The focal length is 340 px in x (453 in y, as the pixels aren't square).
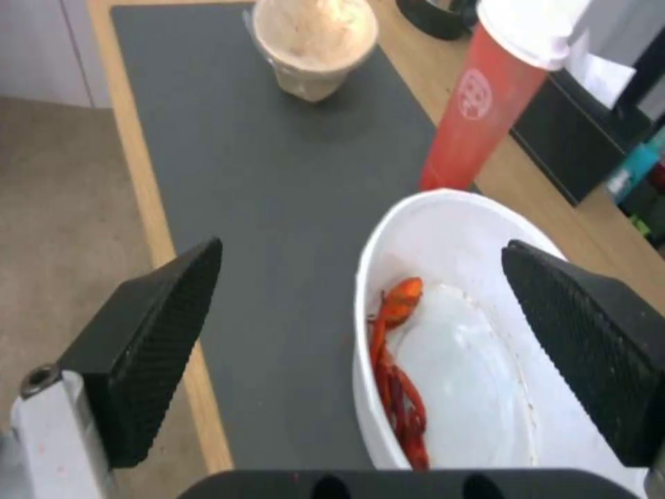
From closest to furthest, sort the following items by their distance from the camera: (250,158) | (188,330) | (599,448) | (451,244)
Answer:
1. (188,330)
2. (599,448)
3. (451,244)
4. (250,158)

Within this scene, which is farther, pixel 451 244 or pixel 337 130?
pixel 337 130

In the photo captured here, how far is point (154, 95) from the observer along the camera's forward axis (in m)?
0.41

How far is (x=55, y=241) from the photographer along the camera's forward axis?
3.658 ft

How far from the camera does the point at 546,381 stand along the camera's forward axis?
311 millimetres

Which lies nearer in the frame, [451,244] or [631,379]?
[631,379]

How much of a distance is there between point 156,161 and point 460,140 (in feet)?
1.08

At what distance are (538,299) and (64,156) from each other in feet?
5.24

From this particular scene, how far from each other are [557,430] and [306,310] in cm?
23.4

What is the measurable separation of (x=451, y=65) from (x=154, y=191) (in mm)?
548

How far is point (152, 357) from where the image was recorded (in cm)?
8.0

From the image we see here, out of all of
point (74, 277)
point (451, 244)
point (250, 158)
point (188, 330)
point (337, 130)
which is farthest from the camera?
point (74, 277)

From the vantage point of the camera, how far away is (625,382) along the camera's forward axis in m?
0.07

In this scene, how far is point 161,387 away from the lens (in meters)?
0.08

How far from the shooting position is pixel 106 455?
7.1 cm

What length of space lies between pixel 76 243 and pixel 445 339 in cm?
126.0

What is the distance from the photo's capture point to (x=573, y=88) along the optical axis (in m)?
0.50

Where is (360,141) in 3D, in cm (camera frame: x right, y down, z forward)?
(3.7, -10.9, 46.1)

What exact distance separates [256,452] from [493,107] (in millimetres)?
321

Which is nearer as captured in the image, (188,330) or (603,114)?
(188,330)

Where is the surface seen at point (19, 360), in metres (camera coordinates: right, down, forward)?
(-0.893, 0.240, 0.953)

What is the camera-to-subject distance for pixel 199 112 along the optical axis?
16.15 inches

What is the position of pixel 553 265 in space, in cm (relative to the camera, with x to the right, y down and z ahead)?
(6.3, 0.4, 9.6)
